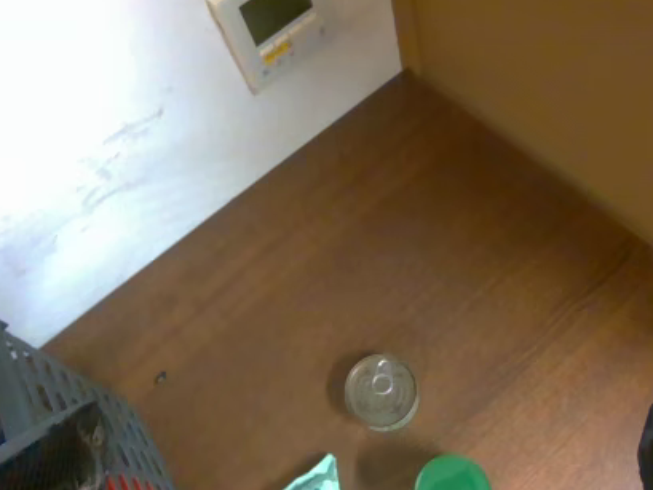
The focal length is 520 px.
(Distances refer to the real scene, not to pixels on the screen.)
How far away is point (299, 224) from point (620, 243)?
1.291 feet

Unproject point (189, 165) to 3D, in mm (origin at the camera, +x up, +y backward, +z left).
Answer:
(96, -637, 161)

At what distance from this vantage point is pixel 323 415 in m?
0.56

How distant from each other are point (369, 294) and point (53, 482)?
542 millimetres

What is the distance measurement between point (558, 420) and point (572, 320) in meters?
0.11

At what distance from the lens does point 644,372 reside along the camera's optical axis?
50.5cm

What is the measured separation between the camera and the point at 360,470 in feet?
1.75

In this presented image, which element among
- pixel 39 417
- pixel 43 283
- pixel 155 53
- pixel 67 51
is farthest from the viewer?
pixel 43 283

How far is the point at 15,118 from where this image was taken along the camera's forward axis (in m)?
0.48

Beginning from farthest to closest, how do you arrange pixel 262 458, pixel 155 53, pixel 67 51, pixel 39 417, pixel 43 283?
pixel 43 283 > pixel 262 458 > pixel 155 53 > pixel 67 51 > pixel 39 417

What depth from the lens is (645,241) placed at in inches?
22.26

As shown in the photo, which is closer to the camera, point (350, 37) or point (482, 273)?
point (482, 273)

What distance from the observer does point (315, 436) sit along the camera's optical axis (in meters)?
0.56

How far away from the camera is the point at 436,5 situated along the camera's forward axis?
616mm

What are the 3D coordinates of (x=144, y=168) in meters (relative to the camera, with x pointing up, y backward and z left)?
(0.086, -0.602, 0.202)

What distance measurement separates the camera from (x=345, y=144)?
0.73 metres

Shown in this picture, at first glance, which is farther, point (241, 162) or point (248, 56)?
point (241, 162)

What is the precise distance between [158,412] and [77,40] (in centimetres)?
39.5

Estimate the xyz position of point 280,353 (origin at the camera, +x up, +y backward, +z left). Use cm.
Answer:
(-12.5, -61.0, 5.1)

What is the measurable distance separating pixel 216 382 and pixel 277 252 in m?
0.17

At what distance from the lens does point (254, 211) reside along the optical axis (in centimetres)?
70.8

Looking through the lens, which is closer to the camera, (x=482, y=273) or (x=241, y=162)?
(x=482, y=273)

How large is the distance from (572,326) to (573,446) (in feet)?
0.41
